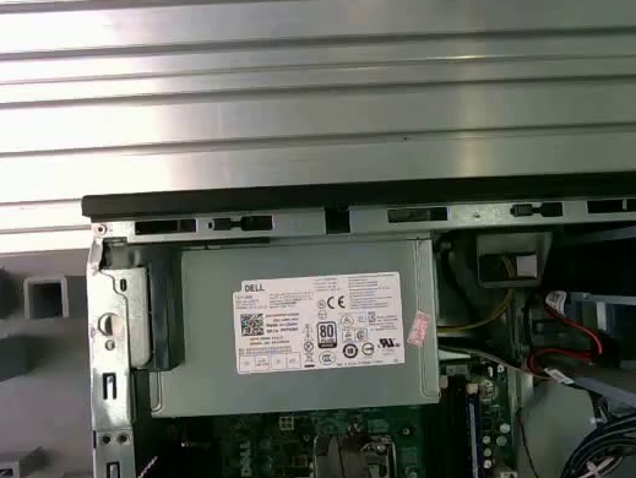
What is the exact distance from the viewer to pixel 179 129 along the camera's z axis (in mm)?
386

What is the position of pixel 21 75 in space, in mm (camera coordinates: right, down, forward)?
(-236, -130, 384)

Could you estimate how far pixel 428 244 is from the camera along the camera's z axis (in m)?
0.23

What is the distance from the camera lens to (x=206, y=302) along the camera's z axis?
21.9cm

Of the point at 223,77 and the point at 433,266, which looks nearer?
the point at 433,266

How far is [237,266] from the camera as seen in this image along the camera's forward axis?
0.22 meters

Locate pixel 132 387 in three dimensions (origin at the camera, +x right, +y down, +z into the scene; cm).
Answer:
(-8.1, 6.5, 20.6)

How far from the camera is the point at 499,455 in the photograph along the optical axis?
1.149ft

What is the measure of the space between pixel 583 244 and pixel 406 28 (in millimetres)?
221

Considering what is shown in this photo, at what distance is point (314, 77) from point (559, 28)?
205 mm

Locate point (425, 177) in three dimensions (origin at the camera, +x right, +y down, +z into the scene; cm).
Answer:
(8.6, -4.9, 39.1)

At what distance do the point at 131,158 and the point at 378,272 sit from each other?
0.25 metres

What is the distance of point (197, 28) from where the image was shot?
0.39 metres

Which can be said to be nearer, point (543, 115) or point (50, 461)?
point (50, 461)

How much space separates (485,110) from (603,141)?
99 millimetres

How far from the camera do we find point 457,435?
348mm

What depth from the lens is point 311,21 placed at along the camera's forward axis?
0.40 m

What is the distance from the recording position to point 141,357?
20.6 centimetres

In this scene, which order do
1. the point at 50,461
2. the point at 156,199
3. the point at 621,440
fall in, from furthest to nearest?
1. the point at 50,461
2. the point at 621,440
3. the point at 156,199

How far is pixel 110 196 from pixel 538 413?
339mm

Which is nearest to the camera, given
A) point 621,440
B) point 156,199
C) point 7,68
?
point 156,199

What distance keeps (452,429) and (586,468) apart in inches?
3.44

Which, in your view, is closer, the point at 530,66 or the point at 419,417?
the point at 419,417
